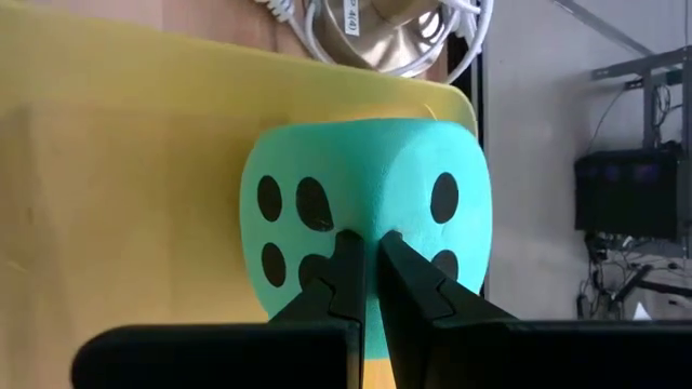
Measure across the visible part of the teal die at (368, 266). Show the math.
Real size ≈ 6.8 cm
Edge pixels: (360, 121), (373, 357)
Apparent size = sqrt((373 - 360)^2 + (357 - 121)^2) = 236 px
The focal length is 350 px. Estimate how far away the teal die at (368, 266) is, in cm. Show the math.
Distance from the camera = focal length * real size / apparent size = 350 * 6.8 / 236 = 10.1 cm
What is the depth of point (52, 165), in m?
0.131
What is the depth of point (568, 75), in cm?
216.6
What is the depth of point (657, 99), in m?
2.256
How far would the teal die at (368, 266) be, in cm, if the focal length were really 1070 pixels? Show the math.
Distance from the camera = focal length * real size / apparent size = 1070 * 6.8 / 236 = 30.8 cm
